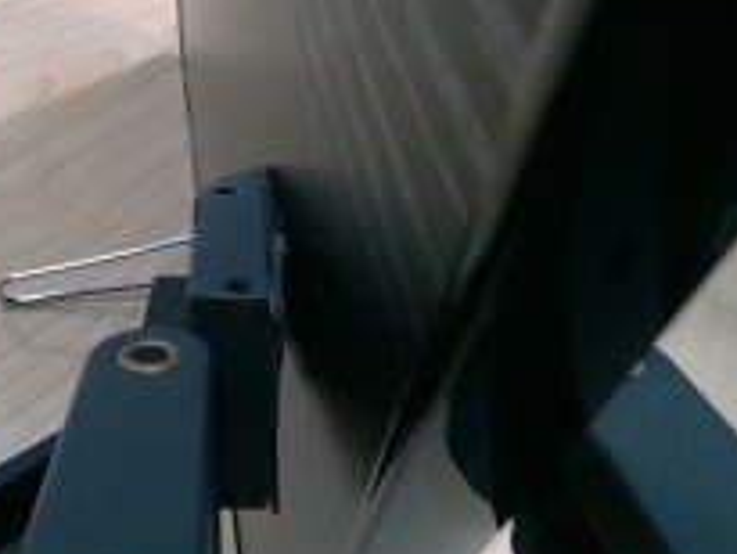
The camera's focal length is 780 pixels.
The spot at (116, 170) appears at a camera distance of 305 mm.
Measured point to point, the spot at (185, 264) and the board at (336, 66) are 224 mm apart.
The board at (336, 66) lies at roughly 80 mm from the camera.
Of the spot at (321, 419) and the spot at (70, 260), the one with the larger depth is the spot at (70, 260).
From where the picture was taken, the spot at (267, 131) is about 142 mm away.
